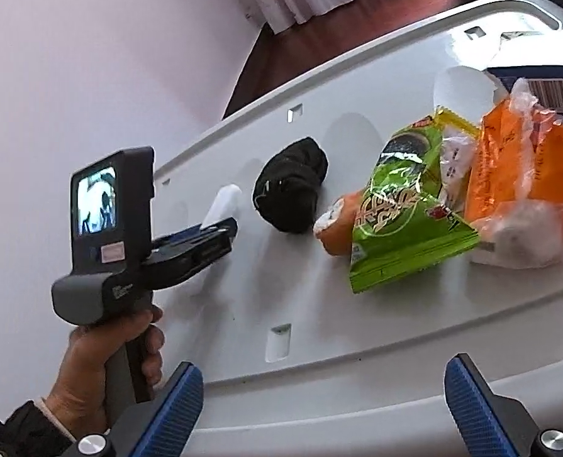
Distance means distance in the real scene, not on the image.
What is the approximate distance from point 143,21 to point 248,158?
1032 mm

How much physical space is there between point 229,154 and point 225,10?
5.156 feet

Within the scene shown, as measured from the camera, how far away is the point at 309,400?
0.715ft

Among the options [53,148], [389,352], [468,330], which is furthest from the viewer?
[53,148]

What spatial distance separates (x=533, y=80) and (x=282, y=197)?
20.3 cm

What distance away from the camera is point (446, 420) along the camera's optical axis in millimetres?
157

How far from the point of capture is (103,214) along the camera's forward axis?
257 mm

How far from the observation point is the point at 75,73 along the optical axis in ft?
2.791

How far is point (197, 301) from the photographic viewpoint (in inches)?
13.66

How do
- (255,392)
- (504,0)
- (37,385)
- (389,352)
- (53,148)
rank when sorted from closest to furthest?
(389,352) → (255,392) → (504,0) → (37,385) → (53,148)

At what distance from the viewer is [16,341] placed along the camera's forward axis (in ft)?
1.837

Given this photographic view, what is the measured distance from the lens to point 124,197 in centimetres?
25.0

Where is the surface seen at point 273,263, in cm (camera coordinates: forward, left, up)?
(31.6, 0.6, -2.9)

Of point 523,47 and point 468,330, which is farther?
point 523,47

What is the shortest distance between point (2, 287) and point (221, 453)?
1.935ft

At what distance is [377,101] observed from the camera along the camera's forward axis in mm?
371

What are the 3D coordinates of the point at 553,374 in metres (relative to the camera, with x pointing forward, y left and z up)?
(0.138, -0.125, -0.066)

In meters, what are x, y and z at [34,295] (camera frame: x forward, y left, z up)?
(0.627, 0.477, -0.114)

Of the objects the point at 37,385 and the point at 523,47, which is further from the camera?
the point at 37,385

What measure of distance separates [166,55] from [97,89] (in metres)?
0.381

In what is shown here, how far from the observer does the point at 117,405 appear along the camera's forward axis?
24.4 cm

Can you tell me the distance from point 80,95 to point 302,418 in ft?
3.109

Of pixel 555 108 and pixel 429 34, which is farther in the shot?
pixel 429 34
